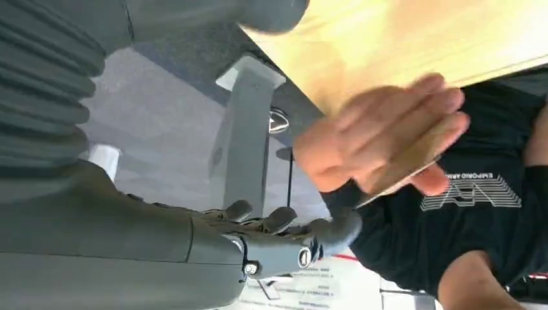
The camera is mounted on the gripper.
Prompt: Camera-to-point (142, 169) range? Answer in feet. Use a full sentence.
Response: In camera coordinates, point (142, 169) has a depth of 10.2 ft.

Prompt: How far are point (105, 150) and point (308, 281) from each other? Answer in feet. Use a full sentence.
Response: Taking depth into account, point (105, 150) and point (308, 281) are 11.3 ft apart.

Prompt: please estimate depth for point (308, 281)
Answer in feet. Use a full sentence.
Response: Point (308, 281) lies at roughly 14.4 ft from the camera.

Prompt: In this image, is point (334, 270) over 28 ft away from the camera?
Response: Nope

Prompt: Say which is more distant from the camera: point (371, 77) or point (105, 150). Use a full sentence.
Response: Of point (371, 77) and point (105, 150), the more distant from the viewpoint is point (105, 150).

